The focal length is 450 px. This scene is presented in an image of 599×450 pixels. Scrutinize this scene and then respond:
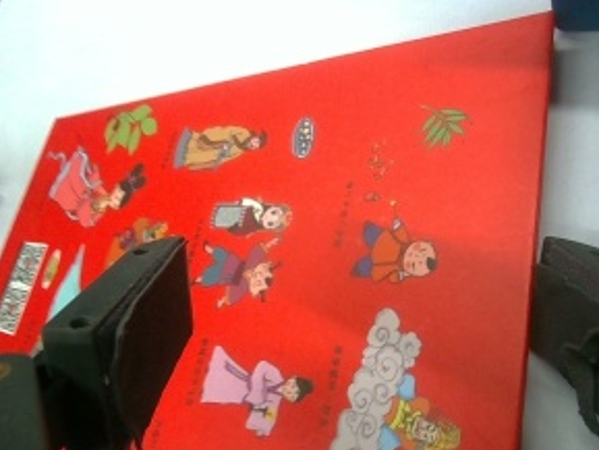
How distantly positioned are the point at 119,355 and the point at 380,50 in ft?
0.383

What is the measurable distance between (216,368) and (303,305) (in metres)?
0.033

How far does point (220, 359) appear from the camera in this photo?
126mm

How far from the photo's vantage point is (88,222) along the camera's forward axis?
0.662ft

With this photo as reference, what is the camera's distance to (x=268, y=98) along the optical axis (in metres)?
0.167

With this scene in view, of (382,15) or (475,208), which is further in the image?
(382,15)

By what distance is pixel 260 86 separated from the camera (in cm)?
17.2

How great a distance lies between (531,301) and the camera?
85 millimetres

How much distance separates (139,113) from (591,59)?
0.177 meters

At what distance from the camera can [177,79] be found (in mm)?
220

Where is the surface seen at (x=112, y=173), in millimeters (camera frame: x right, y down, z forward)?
(-83, -23, 205)

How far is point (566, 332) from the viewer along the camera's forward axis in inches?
2.99

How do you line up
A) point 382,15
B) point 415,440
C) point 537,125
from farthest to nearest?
point 382,15 → point 537,125 → point 415,440

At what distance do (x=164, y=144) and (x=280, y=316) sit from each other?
10.6cm

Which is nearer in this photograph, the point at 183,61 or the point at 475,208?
the point at 475,208

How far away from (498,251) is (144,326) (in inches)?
2.72

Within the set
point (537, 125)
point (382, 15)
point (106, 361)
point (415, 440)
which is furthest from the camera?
point (382, 15)

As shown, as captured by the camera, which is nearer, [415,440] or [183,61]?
[415,440]

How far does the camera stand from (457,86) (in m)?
0.113

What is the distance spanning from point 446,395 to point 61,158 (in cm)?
22.3

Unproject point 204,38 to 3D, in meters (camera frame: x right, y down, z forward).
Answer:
(-0.046, -0.090, 0.221)

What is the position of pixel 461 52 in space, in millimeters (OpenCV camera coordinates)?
(43, -45, 117)

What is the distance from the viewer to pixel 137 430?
0.071 m
